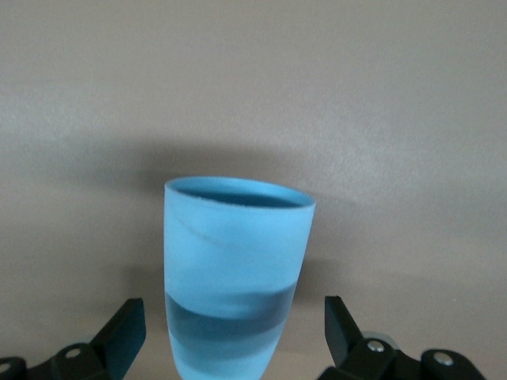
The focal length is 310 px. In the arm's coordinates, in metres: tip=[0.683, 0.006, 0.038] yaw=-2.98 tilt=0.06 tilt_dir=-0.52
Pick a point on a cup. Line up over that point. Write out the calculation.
Cup: pixel (234, 262)
Spot straight below the gripper: (235, 302)
Offset right in the image ≈ 0.003 m
Offset up in the image ≈ 0.031 m
Image right, in the arm's axes = (cos(yaw), sin(yaw)) = (cos(-2.98), sin(-2.98)) = (-0.987, -0.161)
Image up, in the arm's axes = (-sin(yaw), cos(yaw)) = (0.161, -0.987)
Move = offset right * image right + offset up * image up = 0.003 * (-0.987, -0.161) + 0.031 * (0.161, -0.987) = (0.002, -0.031) m
New position = tip + move = (0.683, 0.006) + (0.002, -0.031) = (0.685, -0.025) m
Distance to move = sqrt(0.002^2 + (-0.031)^2) = 0.031 m
Lined up to begin with (within 0.02 m)? 0.031 >= 0.02, so no
